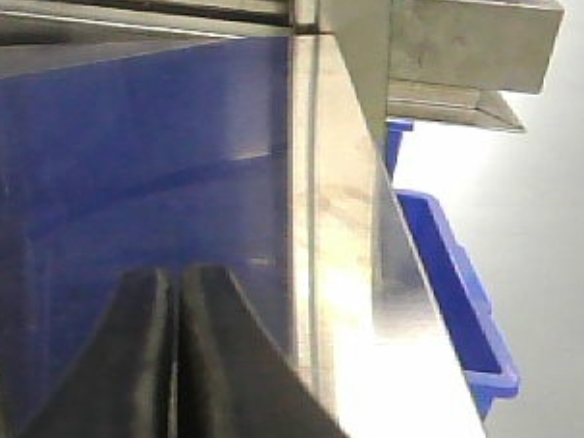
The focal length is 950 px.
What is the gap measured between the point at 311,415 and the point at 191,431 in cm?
1.5

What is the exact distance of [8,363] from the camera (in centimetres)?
34.1

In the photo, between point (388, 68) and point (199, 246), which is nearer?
point (199, 246)

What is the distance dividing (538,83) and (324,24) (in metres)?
0.185

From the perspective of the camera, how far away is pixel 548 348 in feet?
5.178

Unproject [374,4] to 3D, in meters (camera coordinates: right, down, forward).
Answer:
(0.054, -0.138, 0.616)

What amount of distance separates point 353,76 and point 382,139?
0.049 metres

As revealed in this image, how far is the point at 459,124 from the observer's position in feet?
2.446

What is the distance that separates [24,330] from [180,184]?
0.123 m

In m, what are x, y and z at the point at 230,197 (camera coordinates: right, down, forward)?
(-0.029, -0.010, 0.446)

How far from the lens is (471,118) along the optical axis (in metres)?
0.747

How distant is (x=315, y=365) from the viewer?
0.349 metres

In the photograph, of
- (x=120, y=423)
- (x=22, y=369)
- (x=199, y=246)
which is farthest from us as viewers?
(x=199, y=246)

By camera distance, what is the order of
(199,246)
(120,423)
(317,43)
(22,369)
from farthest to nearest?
(317,43) > (199,246) > (22,369) > (120,423)

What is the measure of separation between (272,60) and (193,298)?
48.6 centimetres

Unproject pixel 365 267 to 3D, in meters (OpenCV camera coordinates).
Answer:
(0.029, 0.019, 0.401)

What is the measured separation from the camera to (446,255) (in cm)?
113.8

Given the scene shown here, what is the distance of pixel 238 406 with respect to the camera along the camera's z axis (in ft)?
0.283

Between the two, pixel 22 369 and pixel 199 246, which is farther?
pixel 199 246

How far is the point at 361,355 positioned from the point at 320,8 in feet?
1.054

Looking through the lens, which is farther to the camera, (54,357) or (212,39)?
(212,39)

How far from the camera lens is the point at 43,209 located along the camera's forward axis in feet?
1.414

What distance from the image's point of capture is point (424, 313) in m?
0.377
